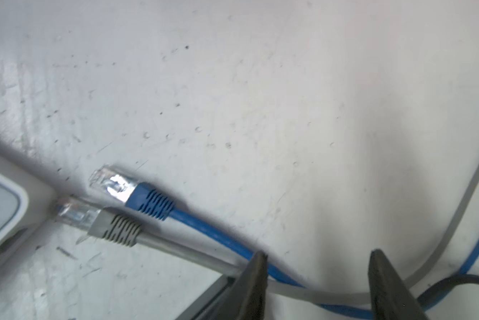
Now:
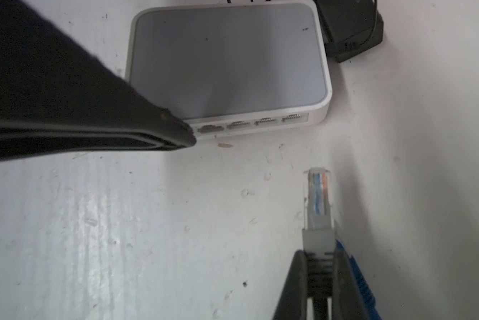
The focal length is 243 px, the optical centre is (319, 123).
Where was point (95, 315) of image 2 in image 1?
[71, 36]
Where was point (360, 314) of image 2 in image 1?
on the gripper
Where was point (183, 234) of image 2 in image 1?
[139, 5]
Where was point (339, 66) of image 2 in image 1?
out of view
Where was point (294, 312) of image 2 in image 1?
on the gripper
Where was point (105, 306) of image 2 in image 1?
[78, 33]
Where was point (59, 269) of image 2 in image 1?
[38, 1]
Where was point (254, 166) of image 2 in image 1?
out of view
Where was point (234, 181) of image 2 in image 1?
out of view
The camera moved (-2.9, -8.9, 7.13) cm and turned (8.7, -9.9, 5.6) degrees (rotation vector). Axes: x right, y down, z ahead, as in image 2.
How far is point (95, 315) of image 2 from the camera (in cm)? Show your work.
Match in image 1: (71, 36)
Lens distortion: small, but non-square pixels can throw off triangulation
Depth ≈ 10.5 cm
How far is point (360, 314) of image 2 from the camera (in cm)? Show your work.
Match in image 1: it moves with the camera, so can't triangulate
Depth ≈ 6.4 cm
